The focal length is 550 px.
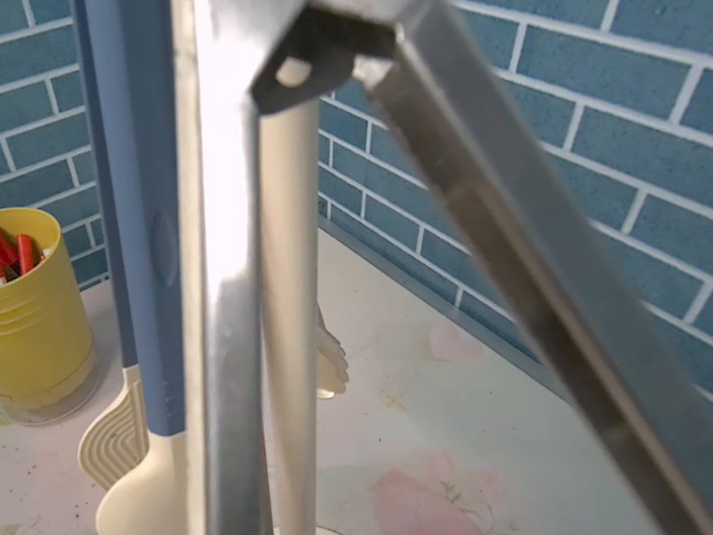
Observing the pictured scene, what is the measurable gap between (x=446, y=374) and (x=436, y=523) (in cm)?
14.9

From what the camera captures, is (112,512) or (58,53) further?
(58,53)

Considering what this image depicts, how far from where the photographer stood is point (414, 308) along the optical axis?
0.628 m

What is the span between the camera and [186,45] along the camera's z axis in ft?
0.215

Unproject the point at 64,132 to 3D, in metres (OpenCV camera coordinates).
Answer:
(-0.322, -0.142, 0.566)

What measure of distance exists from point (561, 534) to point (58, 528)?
1.273ft

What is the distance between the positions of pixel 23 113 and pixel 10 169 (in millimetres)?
59

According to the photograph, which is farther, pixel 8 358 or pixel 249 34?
pixel 8 358

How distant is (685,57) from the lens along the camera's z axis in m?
0.427

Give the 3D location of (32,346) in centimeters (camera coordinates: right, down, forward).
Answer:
(-26.5, 6.0, 40.2)

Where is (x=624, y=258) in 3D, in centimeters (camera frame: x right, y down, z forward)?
(20.2, -0.3, 50.3)

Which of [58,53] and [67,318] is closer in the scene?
[67,318]

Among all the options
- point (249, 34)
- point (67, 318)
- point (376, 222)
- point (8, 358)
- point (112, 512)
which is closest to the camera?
point (249, 34)

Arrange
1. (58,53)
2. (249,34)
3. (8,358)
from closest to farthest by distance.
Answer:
(249,34), (8,358), (58,53)

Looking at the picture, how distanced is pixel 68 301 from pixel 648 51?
0.458 meters

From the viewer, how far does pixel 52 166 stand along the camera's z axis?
22.48 inches

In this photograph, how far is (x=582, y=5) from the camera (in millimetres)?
459

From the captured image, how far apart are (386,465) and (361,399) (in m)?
0.068

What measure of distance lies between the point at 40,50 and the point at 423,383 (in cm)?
49.0

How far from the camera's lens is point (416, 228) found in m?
0.661

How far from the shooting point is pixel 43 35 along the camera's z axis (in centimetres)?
51.2

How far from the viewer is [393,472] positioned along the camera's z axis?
46.6 cm

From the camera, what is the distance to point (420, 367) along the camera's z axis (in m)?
0.560
